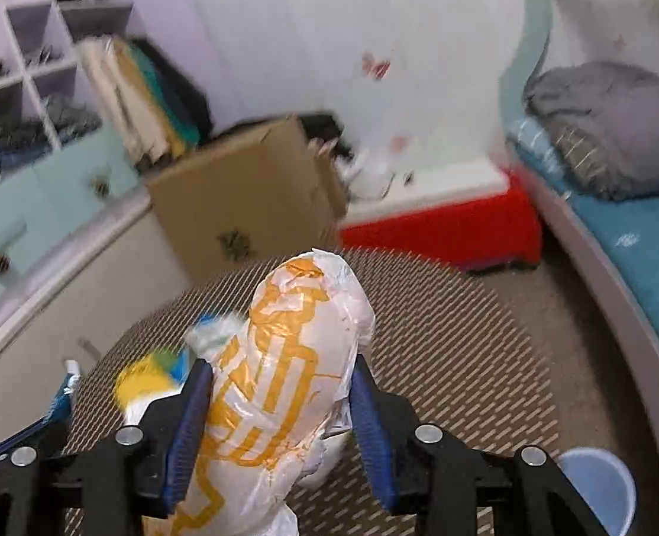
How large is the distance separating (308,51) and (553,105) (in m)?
1.002

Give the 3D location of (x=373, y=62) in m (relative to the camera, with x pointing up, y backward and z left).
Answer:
(0.851, -1.346, -0.208)

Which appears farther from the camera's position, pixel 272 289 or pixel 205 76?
pixel 205 76

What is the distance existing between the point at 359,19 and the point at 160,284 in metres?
1.281

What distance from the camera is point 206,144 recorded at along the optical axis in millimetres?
1301

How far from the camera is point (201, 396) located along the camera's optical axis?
94mm

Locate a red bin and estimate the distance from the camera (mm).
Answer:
(442,232), 1334 mm

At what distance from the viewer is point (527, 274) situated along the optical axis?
1358 millimetres

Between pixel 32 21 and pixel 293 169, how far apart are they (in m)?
1.143

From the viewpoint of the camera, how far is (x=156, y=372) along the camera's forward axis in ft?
1.135

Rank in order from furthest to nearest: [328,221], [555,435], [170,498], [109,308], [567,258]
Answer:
1. [567,258]
2. [328,221]
3. [109,308]
4. [555,435]
5. [170,498]

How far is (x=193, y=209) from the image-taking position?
3.341ft

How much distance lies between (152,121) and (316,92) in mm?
714

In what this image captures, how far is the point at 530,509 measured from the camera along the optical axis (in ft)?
0.167

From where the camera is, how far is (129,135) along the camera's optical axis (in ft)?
3.401

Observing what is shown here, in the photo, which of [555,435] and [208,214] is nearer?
[555,435]

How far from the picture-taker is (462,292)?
0.365 m

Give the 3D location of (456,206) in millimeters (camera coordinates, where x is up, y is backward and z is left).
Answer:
(226, -1289, -476)

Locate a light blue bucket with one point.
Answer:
(596,493)
